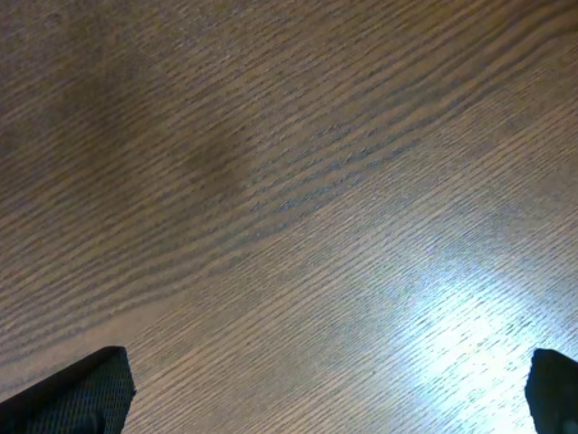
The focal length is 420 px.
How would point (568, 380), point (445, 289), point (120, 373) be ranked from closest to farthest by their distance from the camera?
point (568, 380), point (120, 373), point (445, 289)

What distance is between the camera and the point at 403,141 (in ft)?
0.603

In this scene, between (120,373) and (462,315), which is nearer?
(120,373)

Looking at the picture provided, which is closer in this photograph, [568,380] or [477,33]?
[568,380]

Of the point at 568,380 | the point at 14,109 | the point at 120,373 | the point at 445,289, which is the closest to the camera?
the point at 568,380

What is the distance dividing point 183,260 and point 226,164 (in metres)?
0.045

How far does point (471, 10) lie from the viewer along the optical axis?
181mm

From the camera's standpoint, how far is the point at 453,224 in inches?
7.47

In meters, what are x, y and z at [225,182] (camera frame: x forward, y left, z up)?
(0.179, 0.026, 0.015)

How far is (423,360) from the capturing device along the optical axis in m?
0.195

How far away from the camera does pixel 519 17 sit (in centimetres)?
18.3

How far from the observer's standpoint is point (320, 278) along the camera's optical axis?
18.6cm

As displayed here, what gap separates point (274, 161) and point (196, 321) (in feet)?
0.251

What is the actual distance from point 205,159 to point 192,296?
2.30 inches

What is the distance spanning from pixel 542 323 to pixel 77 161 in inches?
8.96

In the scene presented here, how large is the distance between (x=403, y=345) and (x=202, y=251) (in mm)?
103

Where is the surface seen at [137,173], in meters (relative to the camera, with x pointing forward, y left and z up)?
(0.175, 0.061, 0.018)

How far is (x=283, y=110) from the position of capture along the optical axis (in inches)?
7.00

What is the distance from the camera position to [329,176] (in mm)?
182

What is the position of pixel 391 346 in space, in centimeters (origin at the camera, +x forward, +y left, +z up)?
(19.3, -4.9, -6.1)

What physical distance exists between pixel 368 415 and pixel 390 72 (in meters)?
0.160

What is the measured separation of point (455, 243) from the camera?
0.191 meters
